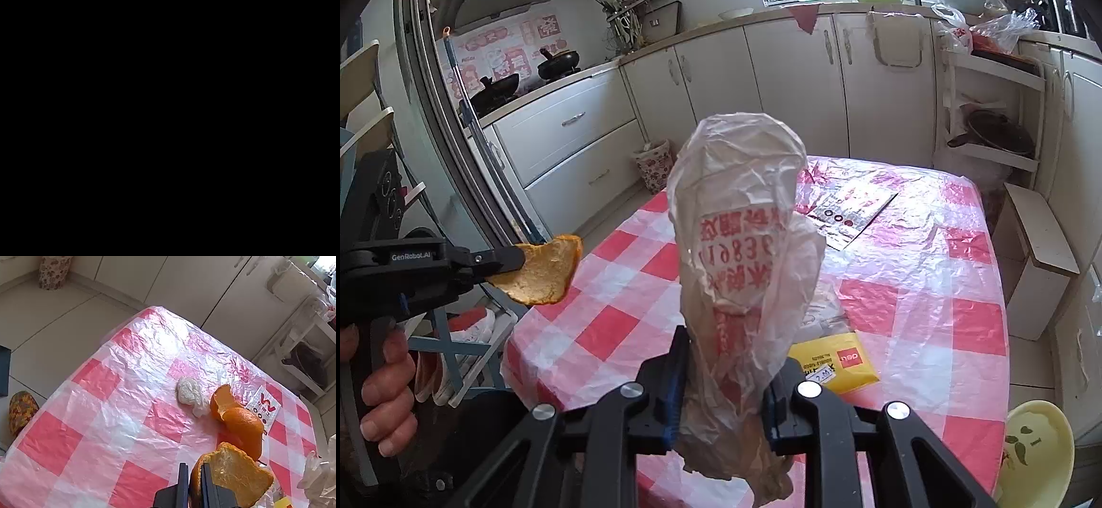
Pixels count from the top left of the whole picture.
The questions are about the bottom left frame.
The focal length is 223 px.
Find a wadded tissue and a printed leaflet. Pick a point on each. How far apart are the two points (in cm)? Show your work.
Wadded tissue: at (190, 396), depth ≈ 33.8 cm
Printed leaflet: at (266, 408), depth ≈ 44.7 cm
Gap in the image plane ≈ 15.9 cm
Depth gap = 44.7 - 33.8 = 10.9 cm
Distance = √(gap in the image plane² + depth gap²) = √(15.9² + 10.9²) = 19.3 cm
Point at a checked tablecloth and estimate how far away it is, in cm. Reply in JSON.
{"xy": [91, 432], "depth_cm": 23.3}
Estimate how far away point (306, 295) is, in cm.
86.1
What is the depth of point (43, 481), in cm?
17.2
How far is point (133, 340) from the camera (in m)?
0.363
